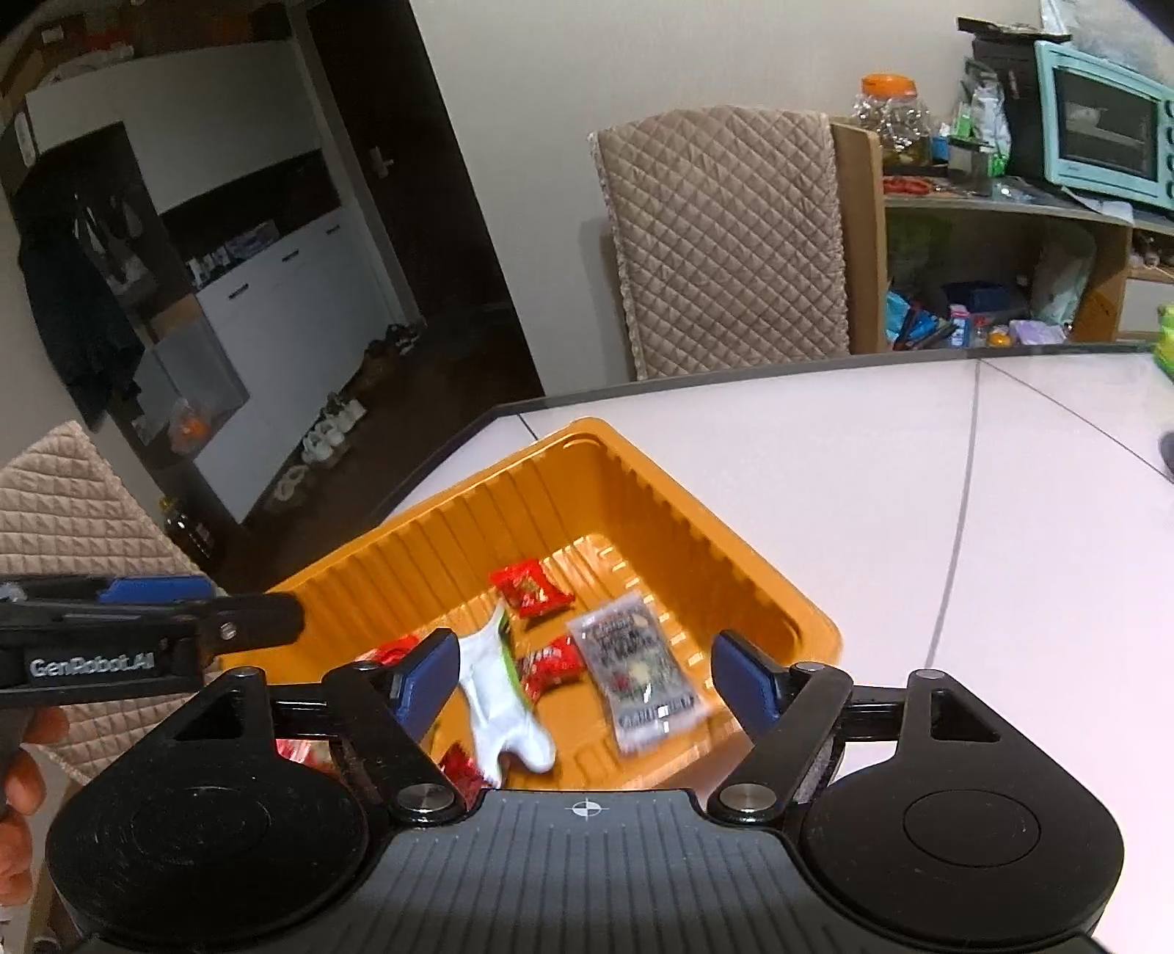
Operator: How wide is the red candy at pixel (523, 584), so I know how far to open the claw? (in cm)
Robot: 3 centimeters, roughly.
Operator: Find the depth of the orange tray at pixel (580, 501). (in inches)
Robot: 14 inches.
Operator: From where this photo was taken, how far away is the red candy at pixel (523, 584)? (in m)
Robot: Roughly 0.32 meters from the viewpoint.
